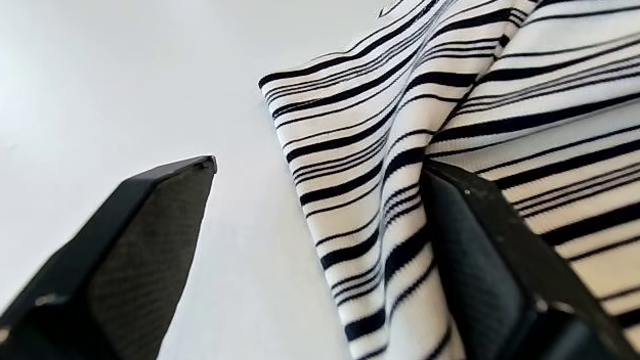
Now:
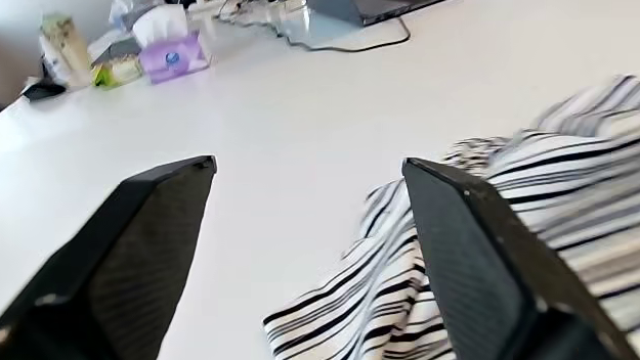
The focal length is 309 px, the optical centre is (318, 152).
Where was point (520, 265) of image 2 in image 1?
on the gripper
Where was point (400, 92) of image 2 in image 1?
out of view
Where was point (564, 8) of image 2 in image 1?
out of view
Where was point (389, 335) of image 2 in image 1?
moved
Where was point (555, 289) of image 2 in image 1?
on the gripper
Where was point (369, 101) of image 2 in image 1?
out of view
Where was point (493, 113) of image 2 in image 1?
out of view
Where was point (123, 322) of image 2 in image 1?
on the gripper
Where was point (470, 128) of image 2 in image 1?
out of view
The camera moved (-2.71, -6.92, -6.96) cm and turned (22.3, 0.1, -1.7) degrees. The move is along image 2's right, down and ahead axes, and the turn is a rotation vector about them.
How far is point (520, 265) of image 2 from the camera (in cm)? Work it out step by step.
In image 1: it moves with the camera, so can't triangulate
Depth by eye: about 5.1 cm
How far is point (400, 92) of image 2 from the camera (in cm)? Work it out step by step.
In image 1: out of view, so can't triangulate
Depth by eye: about 35.4 cm
